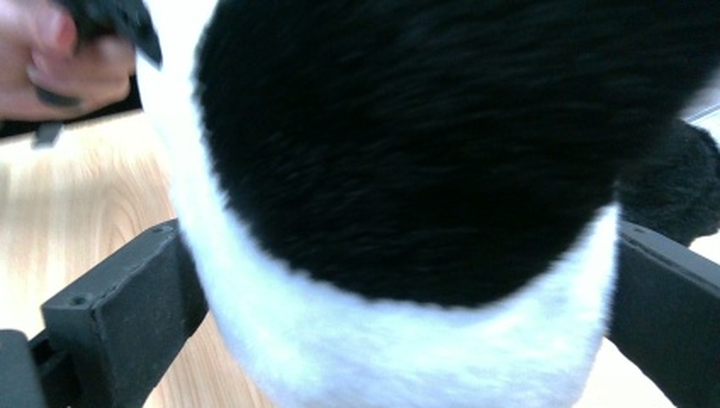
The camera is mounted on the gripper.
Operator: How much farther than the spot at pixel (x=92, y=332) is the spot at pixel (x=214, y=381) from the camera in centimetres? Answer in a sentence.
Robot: Subtracting the depth of the spot at pixel (x=92, y=332) from that of the spot at pixel (x=214, y=381) gives 14.8 centimeters.
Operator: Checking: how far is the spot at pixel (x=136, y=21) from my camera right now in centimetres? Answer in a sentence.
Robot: The range from the camera to the spot at pixel (x=136, y=21) is 15.4 centimeters.
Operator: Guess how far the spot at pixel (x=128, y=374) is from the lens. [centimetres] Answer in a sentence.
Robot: Measured from the camera, the spot at pixel (x=128, y=374) is 6.2 centimeters away.
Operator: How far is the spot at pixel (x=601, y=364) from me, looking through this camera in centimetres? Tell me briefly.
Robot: The depth of the spot at pixel (x=601, y=364) is 21.0 centimeters.
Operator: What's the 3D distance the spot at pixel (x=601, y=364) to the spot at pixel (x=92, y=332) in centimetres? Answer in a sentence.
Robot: The distance of the spot at pixel (x=601, y=364) from the spot at pixel (x=92, y=332) is about 24.8 centimeters.
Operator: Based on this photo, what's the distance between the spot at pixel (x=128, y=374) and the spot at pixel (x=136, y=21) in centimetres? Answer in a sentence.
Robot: The straight-line distance between the spot at pixel (x=128, y=374) and the spot at pixel (x=136, y=21) is 15.0 centimeters.
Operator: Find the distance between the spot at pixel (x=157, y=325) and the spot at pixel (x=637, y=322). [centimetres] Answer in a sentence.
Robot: The spot at pixel (x=157, y=325) and the spot at pixel (x=637, y=322) are 9.4 centimeters apart.
